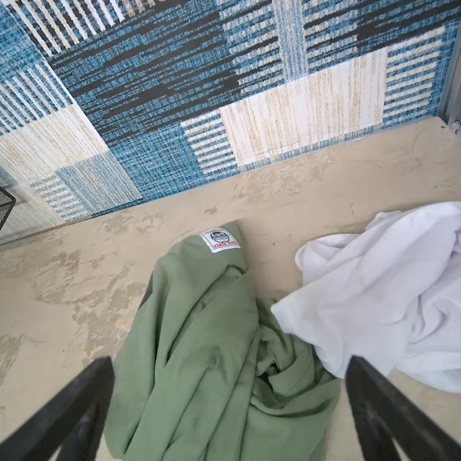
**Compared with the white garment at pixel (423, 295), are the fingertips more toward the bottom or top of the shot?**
bottom

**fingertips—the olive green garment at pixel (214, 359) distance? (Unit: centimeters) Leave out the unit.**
14.1

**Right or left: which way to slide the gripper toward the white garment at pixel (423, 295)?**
right

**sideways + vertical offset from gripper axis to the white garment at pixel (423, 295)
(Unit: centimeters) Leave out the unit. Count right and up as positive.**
15.6, -4.9

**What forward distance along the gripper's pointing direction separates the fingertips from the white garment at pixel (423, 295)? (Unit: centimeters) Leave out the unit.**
9.7

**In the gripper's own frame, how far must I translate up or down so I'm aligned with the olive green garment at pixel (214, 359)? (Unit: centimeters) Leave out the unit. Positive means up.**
-10.8

